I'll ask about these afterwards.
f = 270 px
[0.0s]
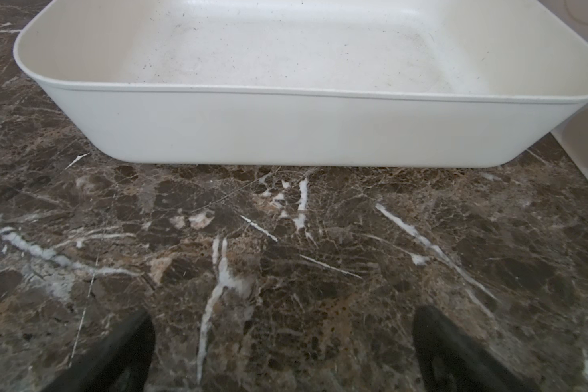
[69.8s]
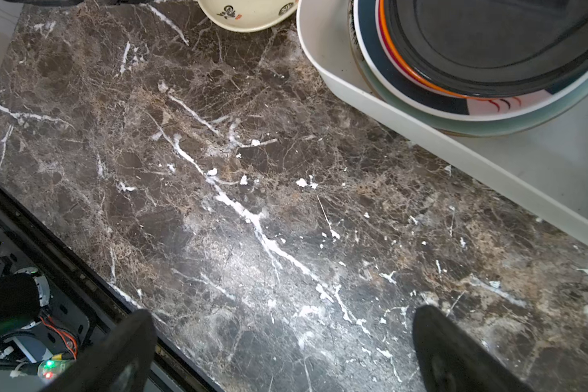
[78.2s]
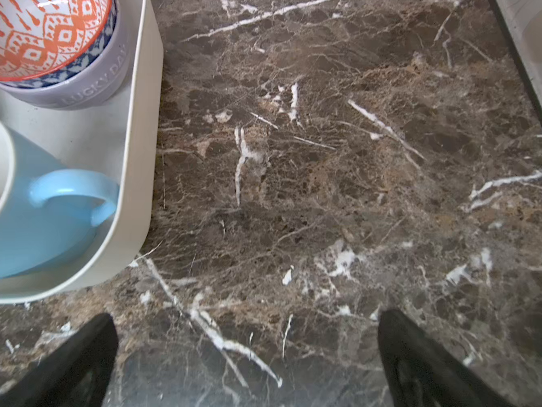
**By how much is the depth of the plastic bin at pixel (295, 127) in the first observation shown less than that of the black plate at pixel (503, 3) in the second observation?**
1.4 in

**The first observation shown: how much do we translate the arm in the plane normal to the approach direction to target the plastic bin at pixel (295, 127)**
right 0.3 in / up 1.4 in

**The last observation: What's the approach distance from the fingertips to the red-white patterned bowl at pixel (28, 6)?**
8.2 in

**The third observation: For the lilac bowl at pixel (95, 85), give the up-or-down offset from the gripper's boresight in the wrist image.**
up 1.9 in

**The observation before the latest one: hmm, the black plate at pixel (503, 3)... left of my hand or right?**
right

